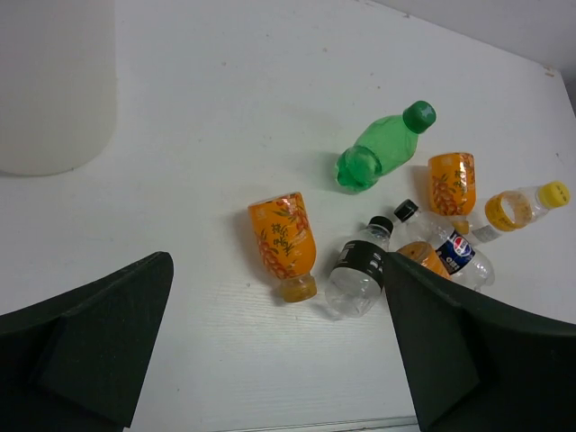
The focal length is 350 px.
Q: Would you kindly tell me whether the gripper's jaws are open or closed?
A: Open
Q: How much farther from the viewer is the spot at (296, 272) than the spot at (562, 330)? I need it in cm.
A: 30.4 cm
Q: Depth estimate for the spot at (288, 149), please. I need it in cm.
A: 47.7 cm
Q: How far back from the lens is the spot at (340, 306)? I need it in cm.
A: 40.4 cm
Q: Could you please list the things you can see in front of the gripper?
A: Orange, green and clear bottles, and a white rounded object
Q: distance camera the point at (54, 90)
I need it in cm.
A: 25.6 cm
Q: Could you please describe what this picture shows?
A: Several small plastic bottles in orange, green and clear lie on a white surface, with two dark gripper fingers in the foreground and a large white rounded object at the upper left.
